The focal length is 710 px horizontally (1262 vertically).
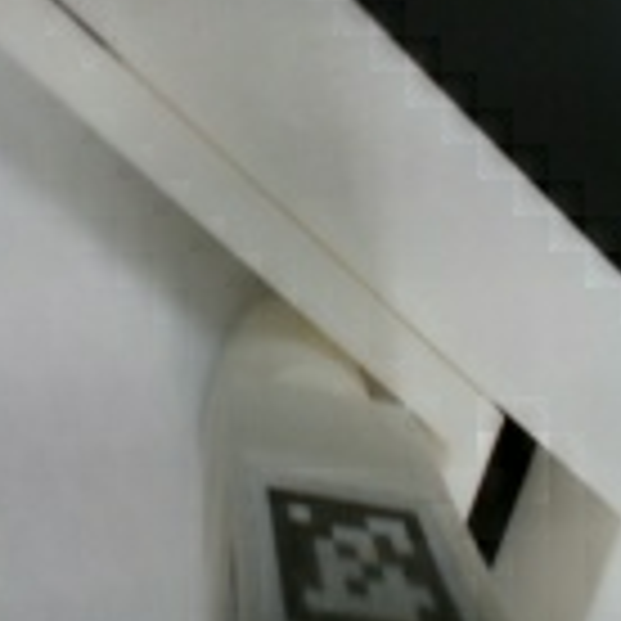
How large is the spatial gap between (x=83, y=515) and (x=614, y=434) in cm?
9.8

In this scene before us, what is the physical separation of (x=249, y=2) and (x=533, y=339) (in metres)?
0.055

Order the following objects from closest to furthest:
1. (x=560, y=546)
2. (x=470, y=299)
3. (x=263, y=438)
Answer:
(x=263, y=438), (x=470, y=299), (x=560, y=546)

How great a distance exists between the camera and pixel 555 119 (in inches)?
5.58

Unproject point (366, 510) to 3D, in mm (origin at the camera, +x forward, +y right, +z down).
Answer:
(79, 6, 13)

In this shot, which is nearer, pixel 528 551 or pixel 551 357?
pixel 551 357

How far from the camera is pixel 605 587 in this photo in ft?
0.416

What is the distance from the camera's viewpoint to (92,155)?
0.128 m

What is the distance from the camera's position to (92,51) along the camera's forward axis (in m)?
0.100

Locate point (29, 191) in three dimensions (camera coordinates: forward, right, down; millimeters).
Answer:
(127, -50, -12)

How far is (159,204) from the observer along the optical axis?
0.130m

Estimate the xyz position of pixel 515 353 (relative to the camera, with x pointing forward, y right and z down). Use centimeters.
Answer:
(11.7, 3.4, 0.4)

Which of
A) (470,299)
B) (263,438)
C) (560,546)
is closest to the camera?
(263,438)

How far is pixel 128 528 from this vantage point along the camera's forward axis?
0.139 m

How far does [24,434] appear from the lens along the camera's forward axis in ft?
0.438

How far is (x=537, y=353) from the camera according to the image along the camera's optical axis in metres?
0.117

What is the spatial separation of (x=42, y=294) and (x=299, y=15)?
0.194 ft

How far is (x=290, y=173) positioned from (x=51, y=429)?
0.059m

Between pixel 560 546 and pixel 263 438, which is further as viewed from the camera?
pixel 560 546

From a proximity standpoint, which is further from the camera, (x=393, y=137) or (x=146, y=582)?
(x=146, y=582)

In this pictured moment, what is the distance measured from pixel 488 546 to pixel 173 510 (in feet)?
0.220

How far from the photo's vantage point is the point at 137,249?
131 mm
